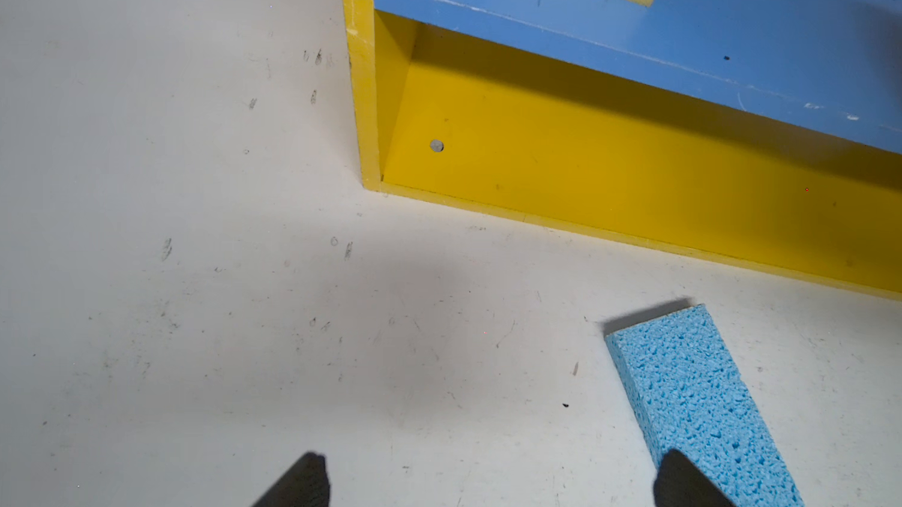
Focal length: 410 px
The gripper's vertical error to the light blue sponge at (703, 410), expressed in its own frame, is 11 cm down.
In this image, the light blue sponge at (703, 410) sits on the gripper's right.
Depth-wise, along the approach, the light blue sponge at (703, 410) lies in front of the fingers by 11 cm.
